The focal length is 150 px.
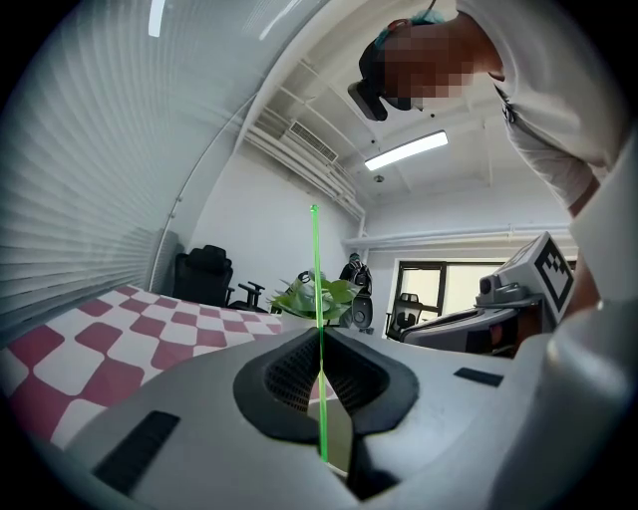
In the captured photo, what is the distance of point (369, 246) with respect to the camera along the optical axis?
3.103 meters

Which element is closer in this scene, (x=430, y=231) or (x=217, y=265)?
(x=217, y=265)

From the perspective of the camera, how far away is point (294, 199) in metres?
2.655

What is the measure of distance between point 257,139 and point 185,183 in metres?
1.681

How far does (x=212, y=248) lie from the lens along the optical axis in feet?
5.638

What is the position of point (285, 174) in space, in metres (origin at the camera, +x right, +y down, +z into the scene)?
(-0.620, -1.476, 2.543)

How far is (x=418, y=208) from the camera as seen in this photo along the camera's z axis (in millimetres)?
2633

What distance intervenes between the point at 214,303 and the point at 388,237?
267.7cm

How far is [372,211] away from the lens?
3446mm

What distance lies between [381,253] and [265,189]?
8.703 feet

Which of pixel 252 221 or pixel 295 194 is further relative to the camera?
pixel 295 194

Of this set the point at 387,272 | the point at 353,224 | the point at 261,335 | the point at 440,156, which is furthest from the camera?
the point at 353,224

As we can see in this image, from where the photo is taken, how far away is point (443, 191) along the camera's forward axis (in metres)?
2.321

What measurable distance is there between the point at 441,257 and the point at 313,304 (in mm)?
3060

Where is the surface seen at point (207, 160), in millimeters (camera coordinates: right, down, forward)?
(-842, -712, 872)

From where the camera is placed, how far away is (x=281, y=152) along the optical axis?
2.043m

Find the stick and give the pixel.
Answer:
(317, 289)

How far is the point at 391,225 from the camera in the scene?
2.982 meters
